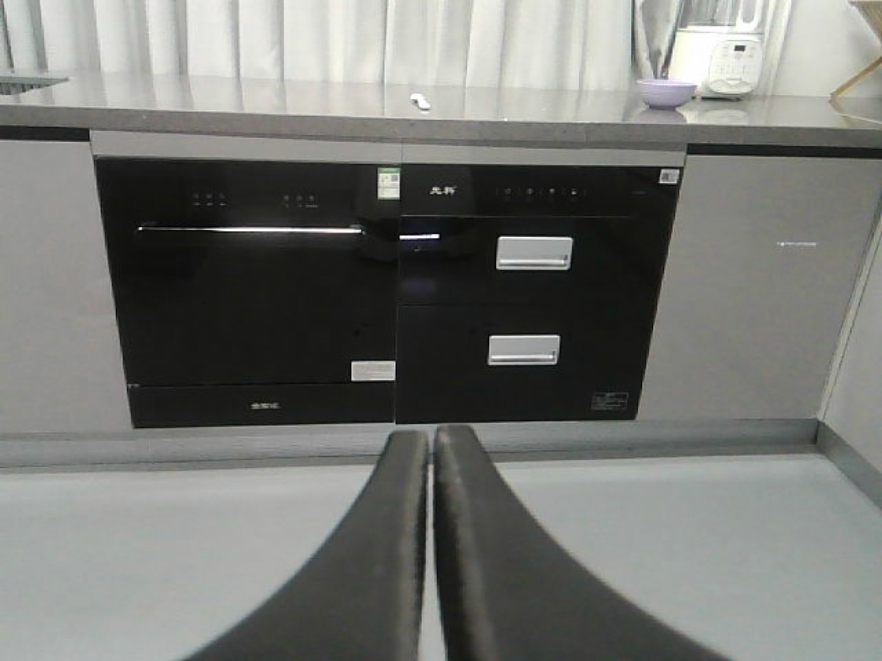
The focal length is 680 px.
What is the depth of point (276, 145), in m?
1.315
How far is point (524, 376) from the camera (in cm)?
158.6
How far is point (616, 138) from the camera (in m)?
1.366
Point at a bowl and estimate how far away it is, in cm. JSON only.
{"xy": [659, 92], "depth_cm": 152.6}
